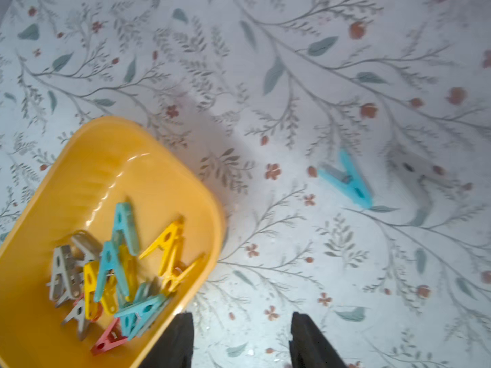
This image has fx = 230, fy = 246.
Q1. A speaker who always confuses left and right asks for 'the left one' of the grey clothespin near <64, 283> and the teal-blue plastic clothespin near <350, 185> in this picture. Which do they actually want, the grey clothespin near <64, 283> or the teal-blue plastic clothespin near <350, 185>?
A) the grey clothespin B) the teal-blue plastic clothespin
A1. B

Q2. If the teal-blue plastic clothespin near <350, 185> were spun around to face directly away from the grey clothespin near <64, 283>, which side of the picture would it be facing, right or left?
A) right B) left
A2. A

Q3. If a printer prints this photo starting from its bottom edge, which of the teal clothespin near <109, 262> or the teal-blue plastic clothespin near <350, 185> gets printed first?
A) the teal clothespin B) the teal-blue plastic clothespin
A3. A

